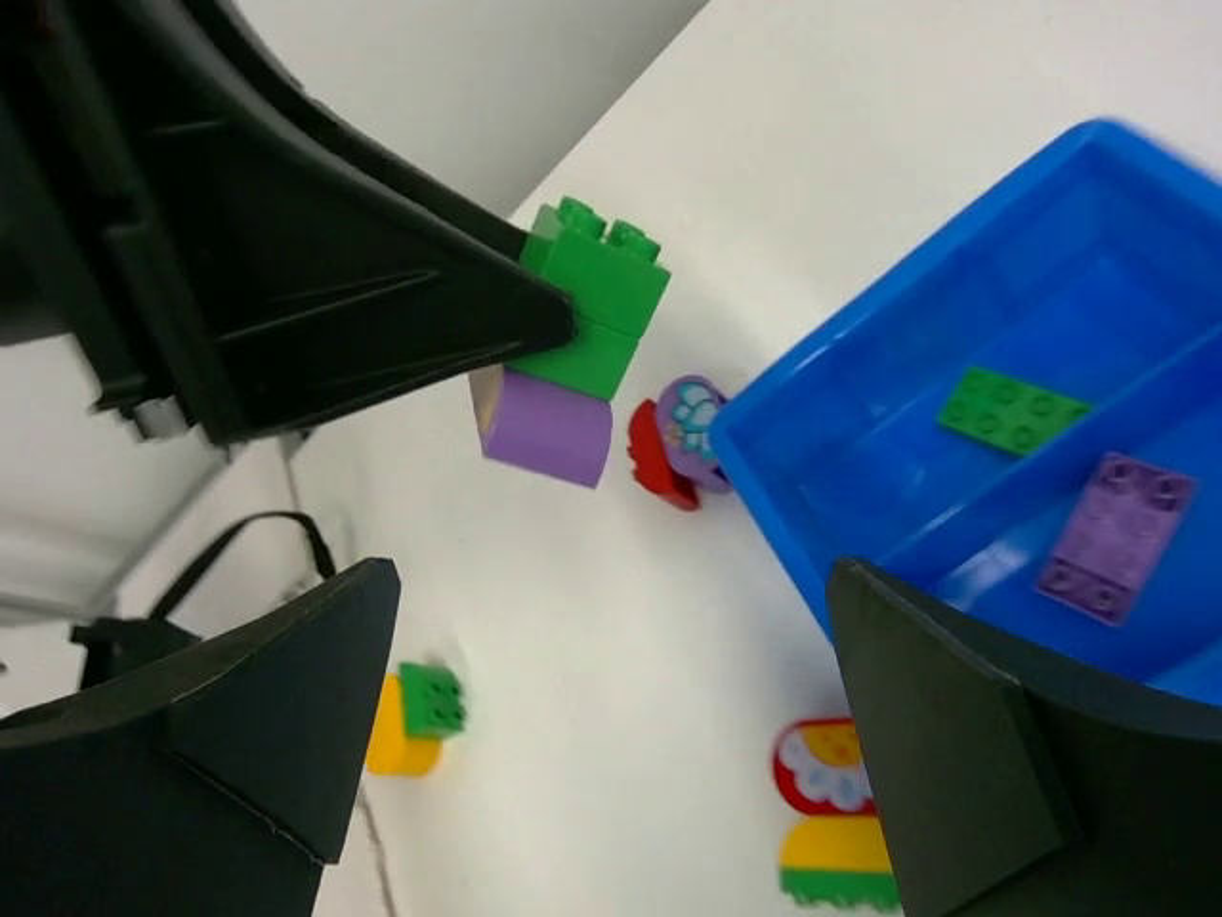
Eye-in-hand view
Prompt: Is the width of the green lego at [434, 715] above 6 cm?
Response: No.

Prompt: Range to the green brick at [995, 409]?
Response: Around 34 cm.

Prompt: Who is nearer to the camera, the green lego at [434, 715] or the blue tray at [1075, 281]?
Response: The blue tray.

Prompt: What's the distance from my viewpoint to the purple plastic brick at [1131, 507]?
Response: Around 28 cm.

